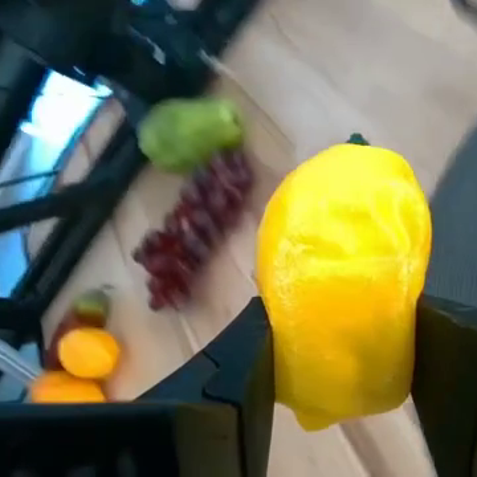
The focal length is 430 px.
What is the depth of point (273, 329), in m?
0.090
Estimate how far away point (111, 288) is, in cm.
48.1
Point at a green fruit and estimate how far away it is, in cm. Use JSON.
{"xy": [190, 127], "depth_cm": 38.1}
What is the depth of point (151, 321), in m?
0.424
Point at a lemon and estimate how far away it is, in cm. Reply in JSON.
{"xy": [343, 236], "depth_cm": 8.9}
